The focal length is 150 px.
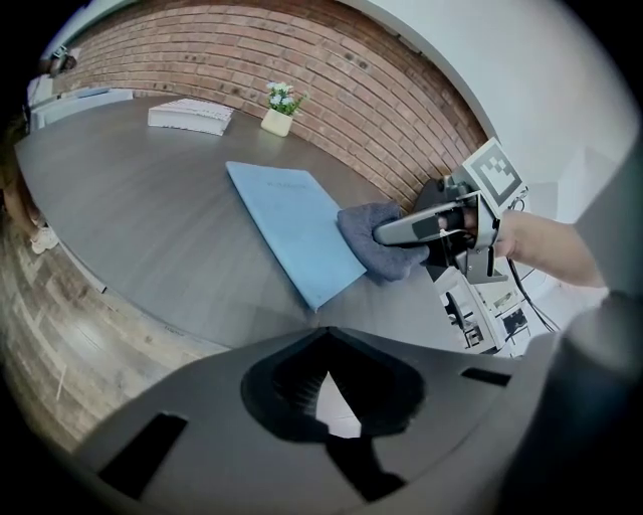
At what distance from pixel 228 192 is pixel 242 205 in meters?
0.03

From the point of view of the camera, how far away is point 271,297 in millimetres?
105

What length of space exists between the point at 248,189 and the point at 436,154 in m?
0.93

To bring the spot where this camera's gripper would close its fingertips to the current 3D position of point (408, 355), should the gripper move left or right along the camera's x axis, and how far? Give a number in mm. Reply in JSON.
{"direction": "right", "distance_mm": 32}

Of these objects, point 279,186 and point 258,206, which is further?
point 279,186

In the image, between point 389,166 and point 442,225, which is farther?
point 389,166

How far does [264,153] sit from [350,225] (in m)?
0.26

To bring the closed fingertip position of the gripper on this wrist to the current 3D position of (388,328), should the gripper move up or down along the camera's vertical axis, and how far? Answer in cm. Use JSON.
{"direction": "down", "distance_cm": 2.6}

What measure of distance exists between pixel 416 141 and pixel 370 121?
255 millimetres

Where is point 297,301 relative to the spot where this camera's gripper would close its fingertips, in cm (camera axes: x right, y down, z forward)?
(-2.8, -1.7, 0.4)

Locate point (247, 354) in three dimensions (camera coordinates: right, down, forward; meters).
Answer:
(-0.038, 0.050, 0.062)

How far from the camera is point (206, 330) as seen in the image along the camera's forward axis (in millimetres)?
69

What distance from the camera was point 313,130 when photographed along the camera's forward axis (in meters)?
0.58

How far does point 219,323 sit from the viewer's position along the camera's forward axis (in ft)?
0.25

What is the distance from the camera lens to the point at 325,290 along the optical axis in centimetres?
12.7

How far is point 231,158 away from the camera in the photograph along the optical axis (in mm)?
195

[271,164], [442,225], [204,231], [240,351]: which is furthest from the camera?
[271,164]

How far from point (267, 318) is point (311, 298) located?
37 millimetres

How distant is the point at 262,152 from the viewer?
270mm

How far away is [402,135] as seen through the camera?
56.9 centimetres

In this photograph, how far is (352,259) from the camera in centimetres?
17.5

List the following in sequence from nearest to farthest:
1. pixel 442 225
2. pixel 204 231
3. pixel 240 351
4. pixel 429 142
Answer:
pixel 240 351
pixel 204 231
pixel 442 225
pixel 429 142

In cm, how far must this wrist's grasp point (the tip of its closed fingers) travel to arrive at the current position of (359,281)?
7.0

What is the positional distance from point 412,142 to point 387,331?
2.819 feet

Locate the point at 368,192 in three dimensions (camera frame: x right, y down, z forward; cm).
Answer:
(16.0, -22.5, 51.6)

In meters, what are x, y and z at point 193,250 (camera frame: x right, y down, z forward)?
(-0.095, -0.003, 0.090)

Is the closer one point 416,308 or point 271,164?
point 416,308
